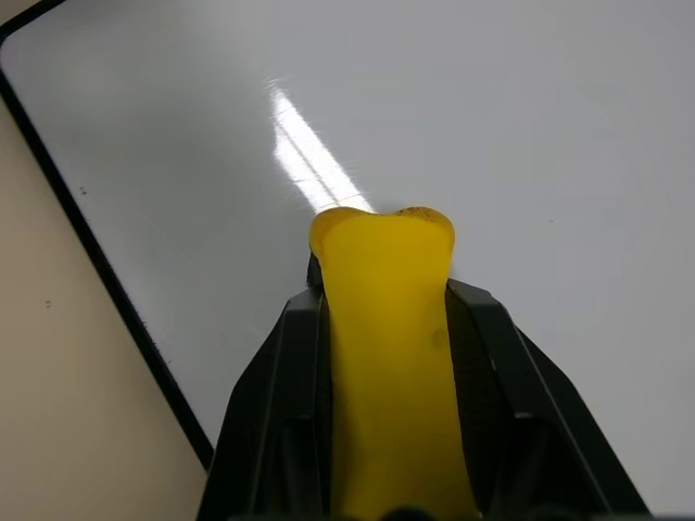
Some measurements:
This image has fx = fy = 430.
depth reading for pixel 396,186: 5.4 in
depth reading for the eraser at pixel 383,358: 3.4 in
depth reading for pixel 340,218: 3.8 in
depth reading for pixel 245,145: 5.5 in
